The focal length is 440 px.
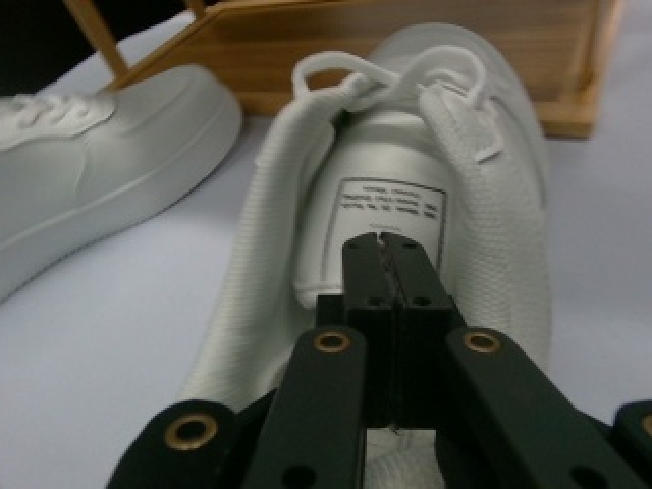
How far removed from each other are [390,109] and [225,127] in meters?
0.19

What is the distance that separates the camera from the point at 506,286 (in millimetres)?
99

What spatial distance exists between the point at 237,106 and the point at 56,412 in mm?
224

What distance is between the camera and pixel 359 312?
78 mm

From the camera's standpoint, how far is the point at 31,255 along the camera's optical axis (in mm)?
282

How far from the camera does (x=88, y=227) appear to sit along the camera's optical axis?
0.952 feet

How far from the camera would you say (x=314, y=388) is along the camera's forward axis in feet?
0.20

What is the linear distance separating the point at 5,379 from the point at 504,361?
0.891 ft

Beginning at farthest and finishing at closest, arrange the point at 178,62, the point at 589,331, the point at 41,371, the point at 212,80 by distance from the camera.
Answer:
the point at 178,62
the point at 212,80
the point at 41,371
the point at 589,331

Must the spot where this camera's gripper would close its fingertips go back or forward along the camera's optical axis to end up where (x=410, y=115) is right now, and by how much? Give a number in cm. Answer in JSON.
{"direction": "forward", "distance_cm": 3.7}

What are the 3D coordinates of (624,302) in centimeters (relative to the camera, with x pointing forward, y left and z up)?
(17.3, -12.0, -2.3)

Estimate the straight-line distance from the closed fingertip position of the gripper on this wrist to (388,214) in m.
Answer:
0.02

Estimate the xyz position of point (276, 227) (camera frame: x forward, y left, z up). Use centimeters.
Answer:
(11.9, 1.3, 0.5)

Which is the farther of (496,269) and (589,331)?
(589,331)

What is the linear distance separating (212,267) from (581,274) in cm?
18.7

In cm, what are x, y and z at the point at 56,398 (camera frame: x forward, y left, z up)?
(22.4, 13.4, -7.7)

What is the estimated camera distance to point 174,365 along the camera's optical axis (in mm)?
217

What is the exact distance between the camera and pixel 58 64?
112.7 cm

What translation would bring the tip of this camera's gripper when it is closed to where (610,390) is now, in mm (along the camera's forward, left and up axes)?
(42, -89, -46)

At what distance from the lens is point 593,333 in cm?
16.9

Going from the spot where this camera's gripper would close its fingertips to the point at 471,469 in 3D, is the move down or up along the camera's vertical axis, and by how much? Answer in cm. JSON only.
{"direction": "down", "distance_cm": 2.6}

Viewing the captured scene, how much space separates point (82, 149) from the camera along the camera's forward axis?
0.27 metres

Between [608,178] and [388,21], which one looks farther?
[388,21]

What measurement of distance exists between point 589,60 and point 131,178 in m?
0.28

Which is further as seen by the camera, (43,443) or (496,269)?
(43,443)

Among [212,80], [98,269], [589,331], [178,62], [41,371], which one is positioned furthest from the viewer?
[178,62]

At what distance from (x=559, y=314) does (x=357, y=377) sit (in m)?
0.15
